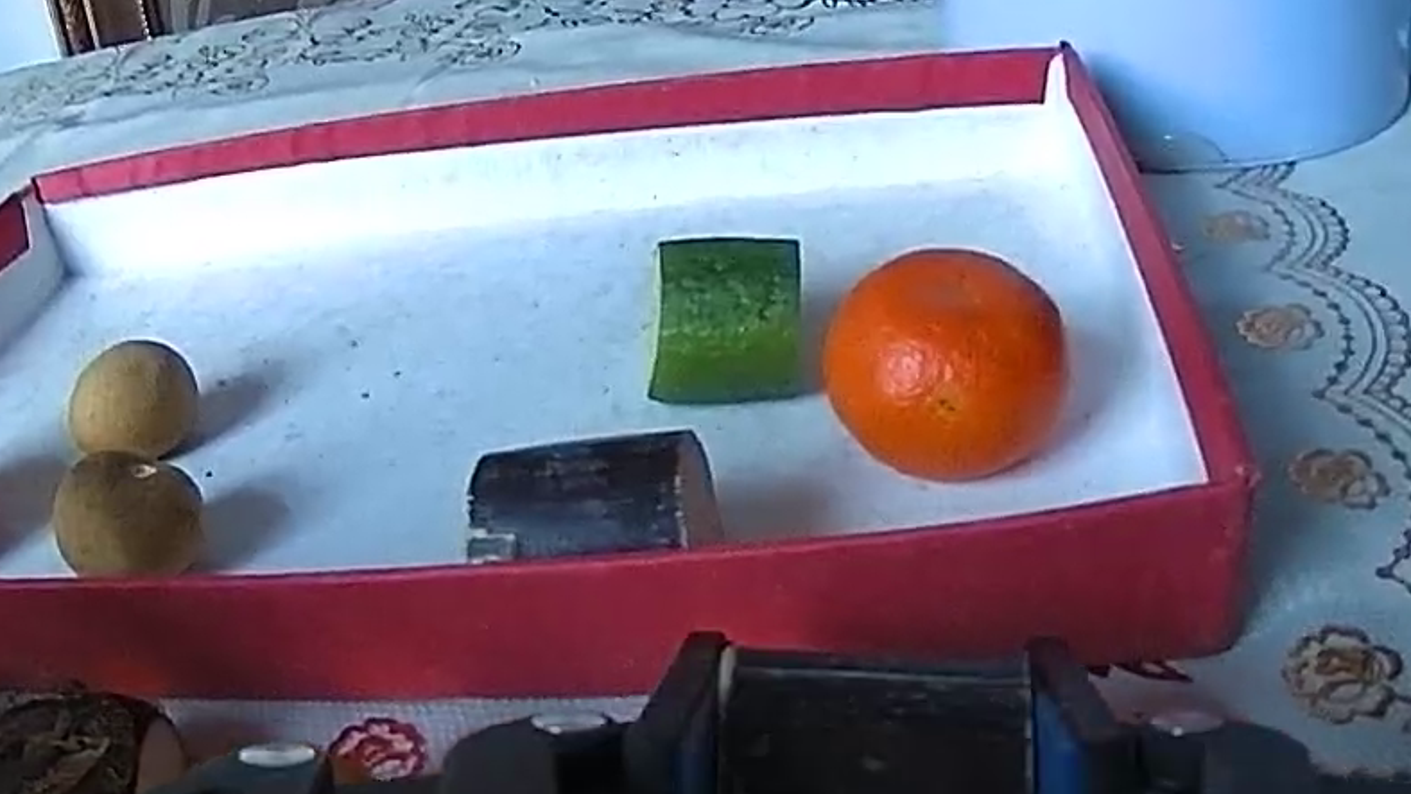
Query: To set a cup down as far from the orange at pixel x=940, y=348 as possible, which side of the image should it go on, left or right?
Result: Left.
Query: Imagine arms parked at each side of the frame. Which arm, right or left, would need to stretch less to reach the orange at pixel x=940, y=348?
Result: Right.
